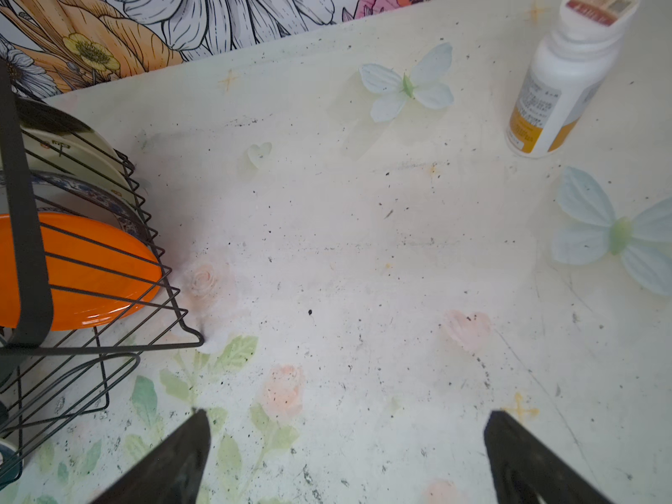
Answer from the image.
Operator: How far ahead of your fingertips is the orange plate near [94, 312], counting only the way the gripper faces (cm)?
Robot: I'd say 18.6 cm.
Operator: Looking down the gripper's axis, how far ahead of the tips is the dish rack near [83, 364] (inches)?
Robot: Approximately 7.3 in.
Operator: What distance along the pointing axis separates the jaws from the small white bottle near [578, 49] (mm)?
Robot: 148 mm from the fingertips.
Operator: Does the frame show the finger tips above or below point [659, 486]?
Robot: In the frame, the finger tips are above point [659, 486].
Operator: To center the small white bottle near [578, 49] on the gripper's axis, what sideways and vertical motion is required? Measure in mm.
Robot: To center the small white bottle near [578, 49] on the tool axis, the gripper moves 144 mm to the right and 121 mm up.
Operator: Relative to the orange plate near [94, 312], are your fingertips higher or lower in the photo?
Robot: The fingertips are lower in the photo.
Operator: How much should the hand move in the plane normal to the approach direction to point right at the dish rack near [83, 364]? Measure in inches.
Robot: Aligning the claw with the dish rack near [83, 364] in the gripper frame takes 11.9 in to the left and 6.0 in down.
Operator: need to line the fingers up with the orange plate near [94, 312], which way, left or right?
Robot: Left, that's it.
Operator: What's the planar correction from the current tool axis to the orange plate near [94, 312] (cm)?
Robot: To line the gripper up with the orange plate near [94, 312] in its own frame, it should move 26.4 cm to the left and 8.5 cm down.
